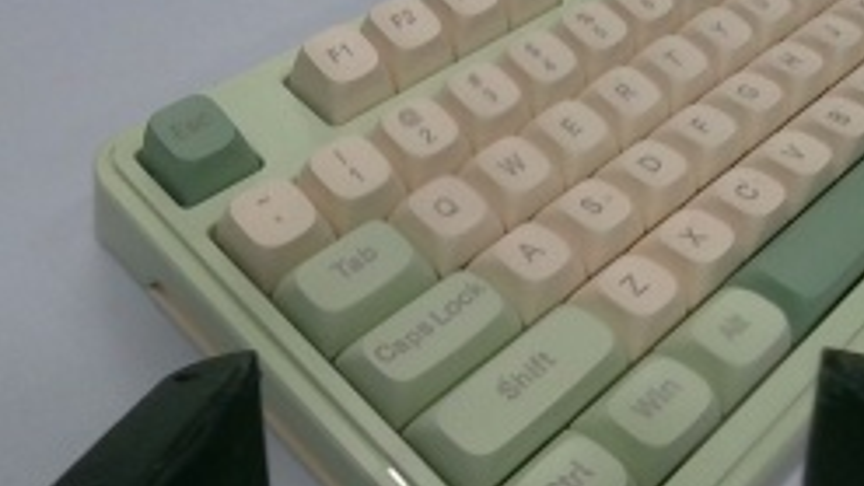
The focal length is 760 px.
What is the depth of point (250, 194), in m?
0.146
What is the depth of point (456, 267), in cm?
15.2
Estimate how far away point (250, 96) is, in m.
0.171
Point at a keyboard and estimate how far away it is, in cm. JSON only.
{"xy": [624, 173], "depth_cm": 16.3}
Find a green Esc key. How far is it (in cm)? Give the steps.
Location: (197, 155)
Edges: (162, 108), (220, 187)
Apparent size = √((220 − 162)² + (187 − 108)²) = 98 px
Physical size ≈ 1.9 cm
Depth = focal length × physical size / apparent size = 760 × 1.9 / 98 = 14.7 cm
